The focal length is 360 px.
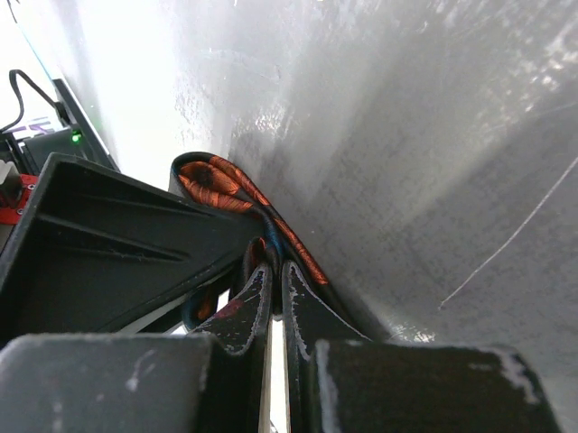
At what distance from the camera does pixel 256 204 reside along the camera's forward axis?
147 mm

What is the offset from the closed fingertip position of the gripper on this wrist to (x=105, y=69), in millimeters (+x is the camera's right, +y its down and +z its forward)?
(-136, -134, 118)

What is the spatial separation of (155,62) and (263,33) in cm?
10.1

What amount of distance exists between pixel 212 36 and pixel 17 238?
0.10 m

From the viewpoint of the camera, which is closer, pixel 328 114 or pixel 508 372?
pixel 508 372

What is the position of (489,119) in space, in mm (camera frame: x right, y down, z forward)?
(39, -19, 68)

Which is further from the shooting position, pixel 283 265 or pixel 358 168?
pixel 283 265

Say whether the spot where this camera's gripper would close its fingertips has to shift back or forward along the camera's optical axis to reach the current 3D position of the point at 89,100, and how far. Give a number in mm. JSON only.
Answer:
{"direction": "forward", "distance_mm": 210}

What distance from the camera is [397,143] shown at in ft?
0.28

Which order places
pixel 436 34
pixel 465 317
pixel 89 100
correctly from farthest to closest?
pixel 89 100, pixel 465 317, pixel 436 34

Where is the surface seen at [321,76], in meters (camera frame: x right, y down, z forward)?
(0.009, -0.040, 0.097)

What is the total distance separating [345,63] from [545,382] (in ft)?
0.29

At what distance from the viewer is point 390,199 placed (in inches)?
3.76

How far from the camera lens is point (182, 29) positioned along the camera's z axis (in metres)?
0.15

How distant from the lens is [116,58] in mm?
234

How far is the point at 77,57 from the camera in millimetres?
328

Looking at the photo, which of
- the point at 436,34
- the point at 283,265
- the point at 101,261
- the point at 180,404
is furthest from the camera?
the point at 283,265

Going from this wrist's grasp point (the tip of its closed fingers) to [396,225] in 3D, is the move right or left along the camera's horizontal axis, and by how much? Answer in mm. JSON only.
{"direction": "right", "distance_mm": 34}

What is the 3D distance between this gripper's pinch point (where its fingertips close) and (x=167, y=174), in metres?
0.14

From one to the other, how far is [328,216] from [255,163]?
4.3 cm

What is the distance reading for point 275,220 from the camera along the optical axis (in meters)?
0.14

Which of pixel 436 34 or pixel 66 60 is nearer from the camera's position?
pixel 436 34

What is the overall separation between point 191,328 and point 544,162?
0.12 m

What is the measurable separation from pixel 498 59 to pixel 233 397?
7.1cm

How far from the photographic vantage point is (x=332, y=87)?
0.313ft

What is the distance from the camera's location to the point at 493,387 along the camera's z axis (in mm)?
32

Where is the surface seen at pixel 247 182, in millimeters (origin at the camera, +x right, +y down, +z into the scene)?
(-18, -16, 151)
